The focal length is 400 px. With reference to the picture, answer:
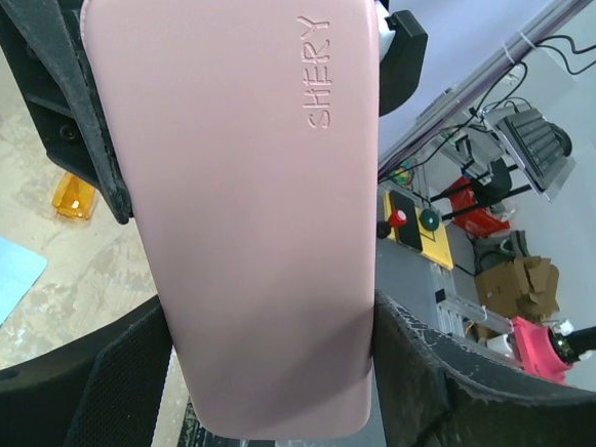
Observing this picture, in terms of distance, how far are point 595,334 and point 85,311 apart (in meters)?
1.084

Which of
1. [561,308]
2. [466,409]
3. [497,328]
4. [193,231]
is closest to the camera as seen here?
[466,409]

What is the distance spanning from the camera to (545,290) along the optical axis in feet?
8.097

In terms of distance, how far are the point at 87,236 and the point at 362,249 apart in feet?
1.732

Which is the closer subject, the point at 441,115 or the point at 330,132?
the point at 330,132

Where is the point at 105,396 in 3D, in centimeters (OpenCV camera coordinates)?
(-4.3, 3.9, 8.7)

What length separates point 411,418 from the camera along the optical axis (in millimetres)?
99

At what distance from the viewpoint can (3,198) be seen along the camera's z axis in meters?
0.507

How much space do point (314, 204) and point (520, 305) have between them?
2.845m

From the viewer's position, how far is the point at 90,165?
137mm

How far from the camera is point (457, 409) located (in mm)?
73

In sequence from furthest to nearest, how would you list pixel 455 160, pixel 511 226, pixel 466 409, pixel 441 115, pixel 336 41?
1. pixel 511 226
2. pixel 455 160
3. pixel 441 115
4. pixel 336 41
5. pixel 466 409

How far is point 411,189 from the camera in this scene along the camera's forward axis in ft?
3.780

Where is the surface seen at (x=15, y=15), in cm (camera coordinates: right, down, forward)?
(-7.8, -5.8, 11.1)

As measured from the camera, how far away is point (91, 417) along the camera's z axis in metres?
0.082

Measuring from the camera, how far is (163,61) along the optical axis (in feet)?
0.308

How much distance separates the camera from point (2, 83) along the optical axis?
0.590m

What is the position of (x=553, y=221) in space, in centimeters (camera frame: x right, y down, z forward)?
(183.3, -1.2, 283.8)

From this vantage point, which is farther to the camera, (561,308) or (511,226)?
(511,226)

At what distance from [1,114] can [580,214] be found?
316.0cm

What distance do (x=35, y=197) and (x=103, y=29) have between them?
0.537 meters

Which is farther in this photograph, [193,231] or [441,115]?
[441,115]

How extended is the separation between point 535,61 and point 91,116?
113.90 inches
